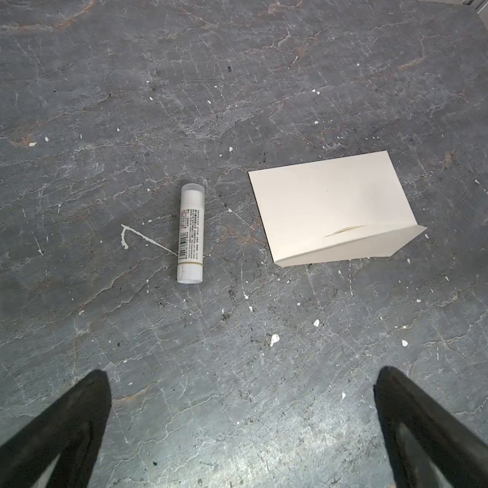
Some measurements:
- Which side edge, left or right, could the envelope reach with the shorter sideways trip?
A. right
B. left
- A
- Would you agree or disagree with calling it a mistake to say the envelope is left of the gripper from the camera's view?
A. agree
B. disagree
- A
